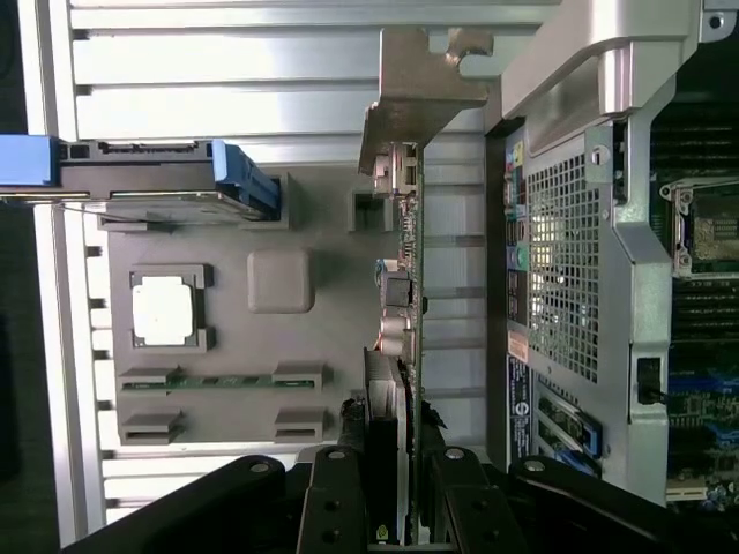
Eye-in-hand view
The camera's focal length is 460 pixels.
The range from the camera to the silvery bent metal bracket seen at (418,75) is 9.9 centimetres.
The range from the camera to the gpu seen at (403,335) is 14.1 centimetres.
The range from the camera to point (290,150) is 34.2 centimetres.
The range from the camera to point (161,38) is 33.5 centimetres.
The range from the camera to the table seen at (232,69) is 33.7 centimetres.
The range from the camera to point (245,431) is 34.7 centimetres.
